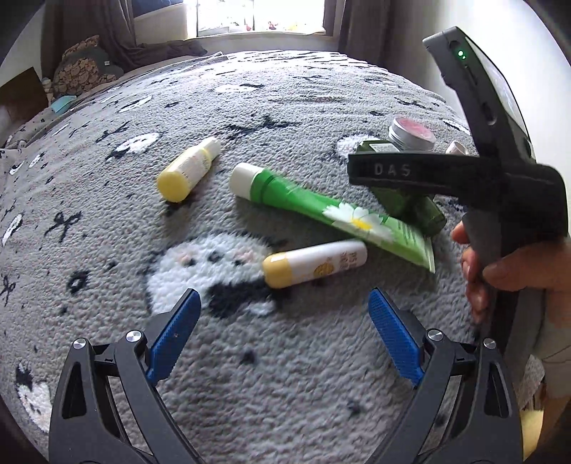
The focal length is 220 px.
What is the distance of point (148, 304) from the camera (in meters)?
0.116

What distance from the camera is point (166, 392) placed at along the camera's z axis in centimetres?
8.4

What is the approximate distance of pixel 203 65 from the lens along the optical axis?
570 millimetres

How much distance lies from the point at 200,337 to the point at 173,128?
28.0 centimetres

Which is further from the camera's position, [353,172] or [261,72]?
[261,72]

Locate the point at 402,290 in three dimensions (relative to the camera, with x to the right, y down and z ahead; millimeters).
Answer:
(78, 41, 129)

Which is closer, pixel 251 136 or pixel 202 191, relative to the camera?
pixel 202 191

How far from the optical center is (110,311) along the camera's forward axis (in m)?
0.108

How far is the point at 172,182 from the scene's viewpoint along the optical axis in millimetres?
159

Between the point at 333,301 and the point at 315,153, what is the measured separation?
0.509 feet

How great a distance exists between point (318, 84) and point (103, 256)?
0.472 m

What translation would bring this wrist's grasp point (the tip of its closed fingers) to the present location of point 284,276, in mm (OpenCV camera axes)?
(-1, -8, -5)

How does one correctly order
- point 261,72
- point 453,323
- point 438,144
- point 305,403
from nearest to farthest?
1. point 305,403
2. point 453,323
3. point 438,144
4. point 261,72

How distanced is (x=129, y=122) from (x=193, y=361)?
412 mm

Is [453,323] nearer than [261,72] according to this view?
Yes

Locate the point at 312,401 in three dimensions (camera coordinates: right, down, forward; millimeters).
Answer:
(14, 90, 88)

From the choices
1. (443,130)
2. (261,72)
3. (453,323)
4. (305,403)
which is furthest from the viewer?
(261,72)

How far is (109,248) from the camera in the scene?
0.140m

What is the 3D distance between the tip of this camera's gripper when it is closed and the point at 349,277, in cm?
4.2

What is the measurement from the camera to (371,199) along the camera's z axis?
7.20 inches

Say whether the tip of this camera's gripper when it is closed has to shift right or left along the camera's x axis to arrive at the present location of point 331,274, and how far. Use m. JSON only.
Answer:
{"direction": "right", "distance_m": 0.028}

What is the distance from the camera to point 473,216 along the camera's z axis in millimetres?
76

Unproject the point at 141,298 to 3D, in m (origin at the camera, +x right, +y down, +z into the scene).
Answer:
(-0.097, 0.046, 0.118)

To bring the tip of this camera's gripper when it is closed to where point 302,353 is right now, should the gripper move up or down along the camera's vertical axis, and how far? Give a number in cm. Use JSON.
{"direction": "down", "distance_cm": 3.3}

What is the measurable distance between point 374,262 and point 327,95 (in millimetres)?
337

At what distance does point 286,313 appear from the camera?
122 millimetres

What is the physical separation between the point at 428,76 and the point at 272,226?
1654mm
